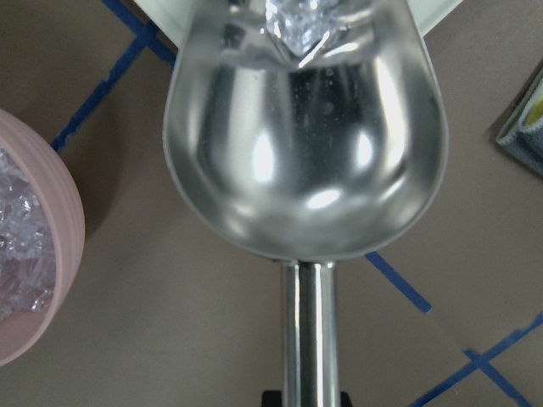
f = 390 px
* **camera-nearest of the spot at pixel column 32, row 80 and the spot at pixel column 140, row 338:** The spot at pixel column 32, row 80
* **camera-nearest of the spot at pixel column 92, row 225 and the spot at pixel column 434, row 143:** The spot at pixel column 434, row 143
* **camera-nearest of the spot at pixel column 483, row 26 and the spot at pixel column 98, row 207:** The spot at pixel column 483, row 26
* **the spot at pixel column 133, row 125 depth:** 0.31 m
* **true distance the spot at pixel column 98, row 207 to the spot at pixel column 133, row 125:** 0.08 m
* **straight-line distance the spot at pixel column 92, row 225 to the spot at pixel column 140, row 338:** 0.12 m
